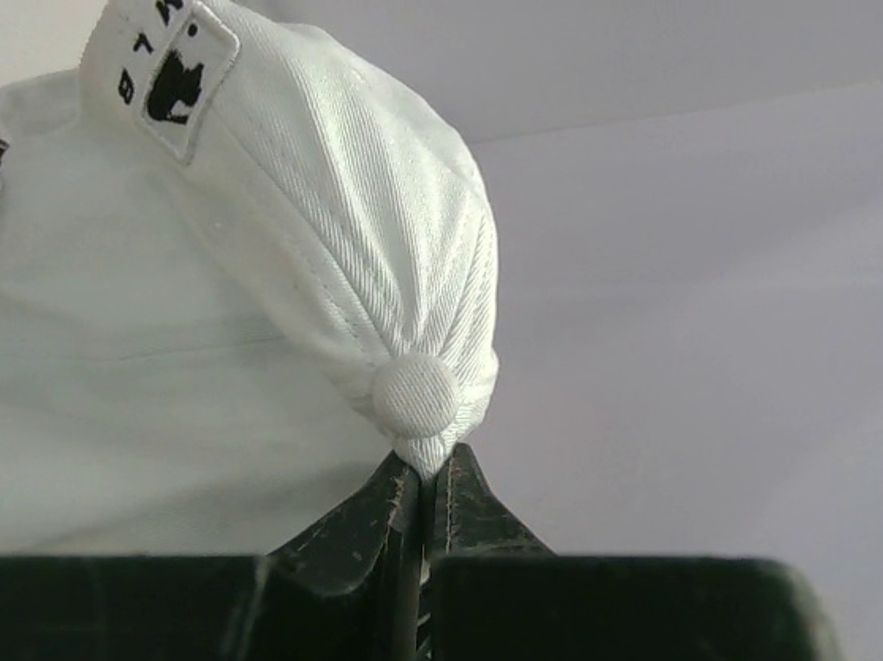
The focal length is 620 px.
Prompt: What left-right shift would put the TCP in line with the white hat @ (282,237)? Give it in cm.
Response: Left: 3.1 cm

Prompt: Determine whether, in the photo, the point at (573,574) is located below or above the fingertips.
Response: Below

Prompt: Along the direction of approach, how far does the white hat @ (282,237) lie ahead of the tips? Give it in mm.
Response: 22 mm

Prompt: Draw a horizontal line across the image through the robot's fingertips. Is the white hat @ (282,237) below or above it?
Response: Above

